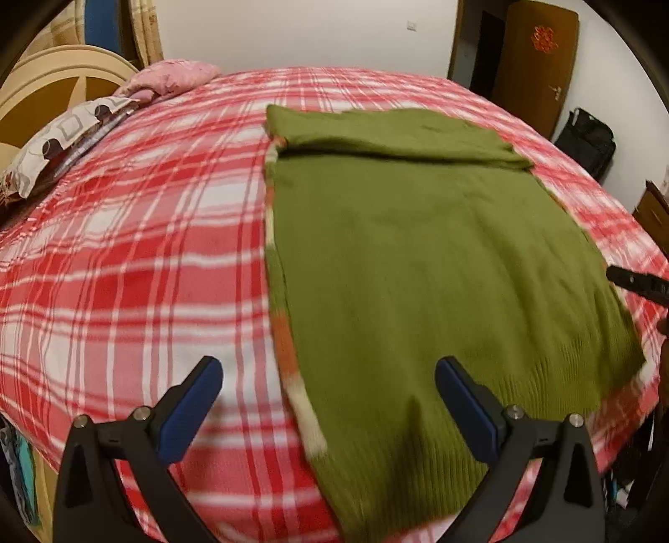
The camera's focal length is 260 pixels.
### What's the range from the camera to the point at x=356, y=453?
A. 0.220 m B. 0.104 m
B. 0.104 m

### What's the range from the camera to the point at x=206, y=409?
A. 0.161 m B. 0.089 m
B. 0.089 m

### What's the range from the camera to the point at x=353, y=421?
A. 0.031 m B. 0.059 m C. 0.016 m D. 0.113 m
D. 0.113 m

### What's the range from the camera to the point at x=518, y=163?
A. 0.275 m B. 0.184 m C. 0.123 m
A. 0.275 m

### What's the range from the camera to the point at x=478, y=223?
A. 0.106 m B. 0.187 m
B. 0.187 m

### What's the range from the camera to the point at x=317, y=270?
A. 0.096 m B. 0.035 m C. 0.158 m D. 0.058 m
C. 0.158 m

### what depth is the point at x=491, y=293 at
A. 0.152 m B. 0.039 m C. 0.077 m D. 0.302 m
A. 0.152 m

